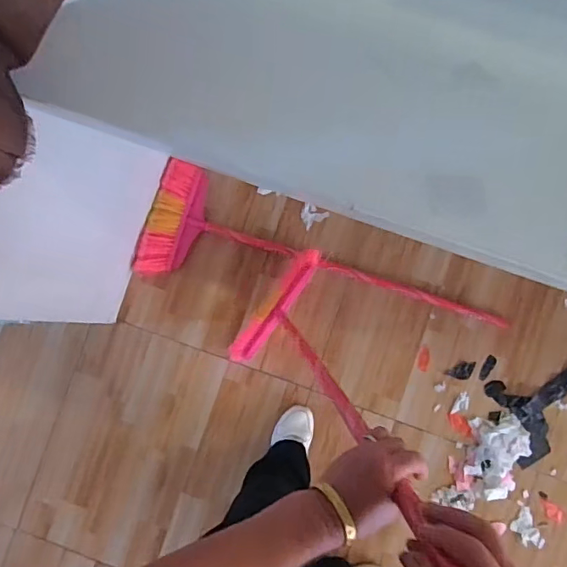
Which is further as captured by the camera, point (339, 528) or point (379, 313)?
point (379, 313)

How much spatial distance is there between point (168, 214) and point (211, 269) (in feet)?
0.57

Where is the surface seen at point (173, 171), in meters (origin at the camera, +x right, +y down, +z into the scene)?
(-0.276, -0.280, 1.251)

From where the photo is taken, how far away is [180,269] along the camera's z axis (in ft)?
4.08

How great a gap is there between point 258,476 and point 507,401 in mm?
619

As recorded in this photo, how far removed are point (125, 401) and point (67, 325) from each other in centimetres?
23.7

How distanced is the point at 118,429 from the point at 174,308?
0.33 m

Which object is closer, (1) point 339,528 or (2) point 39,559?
(1) point 339,528

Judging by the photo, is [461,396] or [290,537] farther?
[461,396]

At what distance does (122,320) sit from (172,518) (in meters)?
0.50

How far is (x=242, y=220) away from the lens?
1.26 m

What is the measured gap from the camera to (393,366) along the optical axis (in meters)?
1.20

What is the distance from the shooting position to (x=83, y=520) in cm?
116.1

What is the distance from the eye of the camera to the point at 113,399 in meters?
1.21

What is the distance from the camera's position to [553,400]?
1170 millimetres

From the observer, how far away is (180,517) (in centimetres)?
116.6

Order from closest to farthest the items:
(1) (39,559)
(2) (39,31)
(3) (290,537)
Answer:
1. (3) (290,537)
2. (2) (39,31)
3. (1) (39,559)

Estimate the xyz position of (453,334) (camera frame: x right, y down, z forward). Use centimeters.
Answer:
(41.8, 12.5, 119.8)

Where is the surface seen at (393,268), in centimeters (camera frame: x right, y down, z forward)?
(27.7, -3.8, 124.0)

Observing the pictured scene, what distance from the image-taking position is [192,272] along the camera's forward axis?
124.2 cm

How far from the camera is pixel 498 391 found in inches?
46.23

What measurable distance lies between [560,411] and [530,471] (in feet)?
0.53

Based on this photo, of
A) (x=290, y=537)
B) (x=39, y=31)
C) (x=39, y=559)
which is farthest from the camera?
(x=39, y=559)
